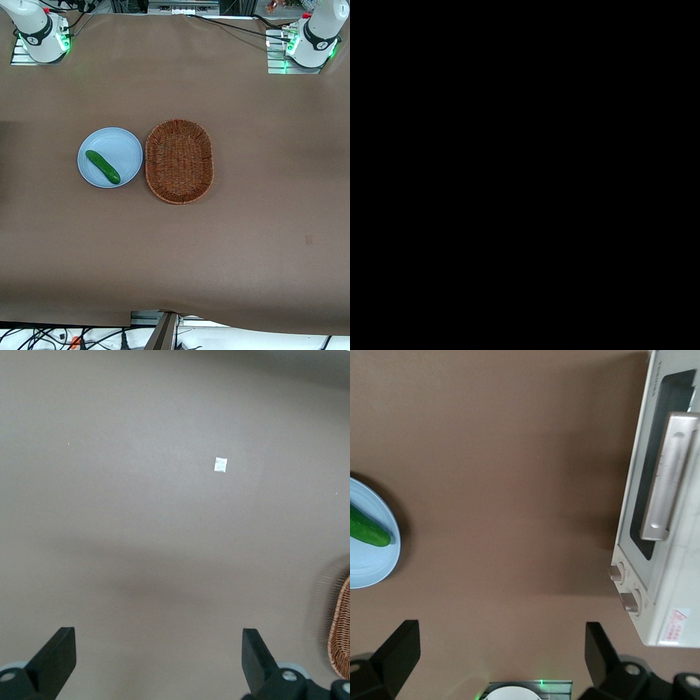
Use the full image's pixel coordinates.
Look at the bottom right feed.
[request] From the camera, how far is the surface at (620, 636)? Round it. Tell me briefly.
[reply] The camera is 61 centimeters from the surface at (620, 636).
[request] At what distance from the camera does the surface at (602, 479) appear? Round it. Tell me briefly.
[reply] Roughly 47 centimeters.
[request] Could you estimate how far the surface at (479, 394) is from the camera? Round it. Tell me briefly.
[reply] Depth: 42 centimeters.
[request] how far the surface at (479, 394) from the surface at (512, 607)
Round it. Tell me briefly.
[reply] About 40 centimeters, straight-line.
